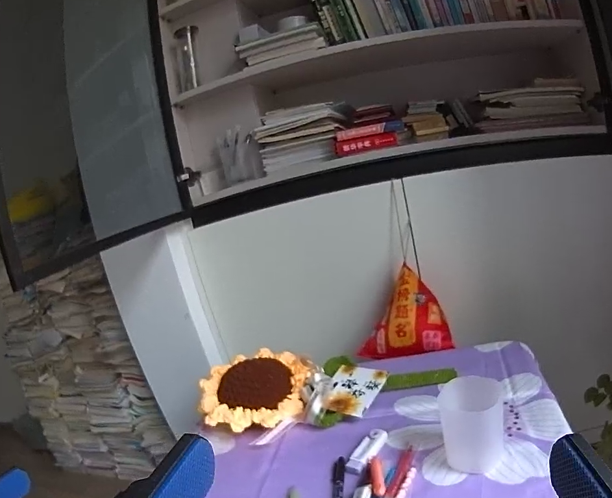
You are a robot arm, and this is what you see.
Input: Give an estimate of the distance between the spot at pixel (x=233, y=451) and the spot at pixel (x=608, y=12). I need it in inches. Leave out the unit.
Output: 45.3
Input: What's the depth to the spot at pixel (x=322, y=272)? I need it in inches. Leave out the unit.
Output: 35.7
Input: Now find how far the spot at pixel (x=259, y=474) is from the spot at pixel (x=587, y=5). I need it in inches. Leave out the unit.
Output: 44.7
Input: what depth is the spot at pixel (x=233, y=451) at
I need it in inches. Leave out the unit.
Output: 21.6
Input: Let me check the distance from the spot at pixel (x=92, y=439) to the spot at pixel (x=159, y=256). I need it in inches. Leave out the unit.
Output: 37.6
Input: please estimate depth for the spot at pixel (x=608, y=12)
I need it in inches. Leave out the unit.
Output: 23.2
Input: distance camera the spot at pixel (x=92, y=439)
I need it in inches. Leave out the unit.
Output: 51.6
